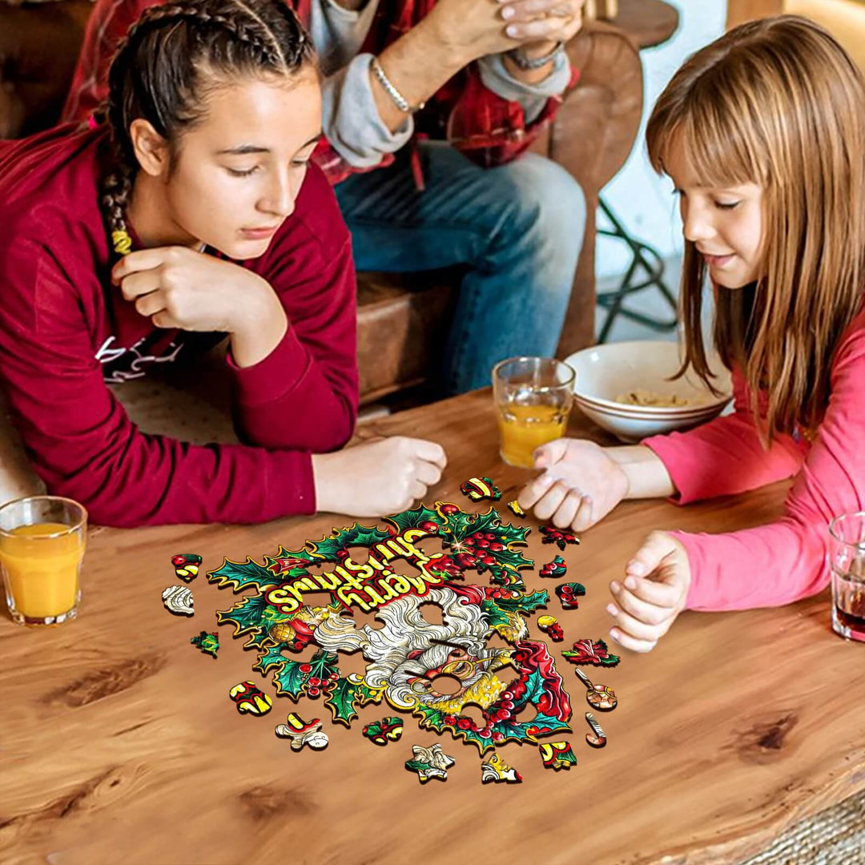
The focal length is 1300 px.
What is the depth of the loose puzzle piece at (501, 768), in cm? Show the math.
Endpoints: (481, 778), (521, 778)
Physical size ≈ 3.3 cm
Apparent size = 521 − 481 = 40 px
Depth = focal length × physical size / apparent size = 1300 × 3.3 / 40 = 107.2 cm
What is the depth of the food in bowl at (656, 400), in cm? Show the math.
Endpoints: (617, 397), (706, 402)
Physical size ≈ 11.8 cm
Apparent size = √((706 − 617)² + (402 − 397)²) = 89 px
Depth = focal length × physical size / apparent size = 1300 × 11.8 / 89 = 172.4 cm
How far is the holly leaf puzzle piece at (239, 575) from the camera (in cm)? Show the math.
Endpoints: (206, 575), (276, 575)
Physical size ≈ 7.3 cm
Apparent size = 276 − 206 = 70 px
Depth = focal length × physical size / apparent size = 1300 × 7.3 / 70 = 135.6 cm
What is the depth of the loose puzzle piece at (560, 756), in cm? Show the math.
Endpoints: (541, 756), (575, 756)
Physical size ≈ 2.9 cm
Apparent size = 575 − 541 = 34 px
Depth = focal length × physical size / apparent size = 1300 × 2.9 / 34 = 110.9 cm
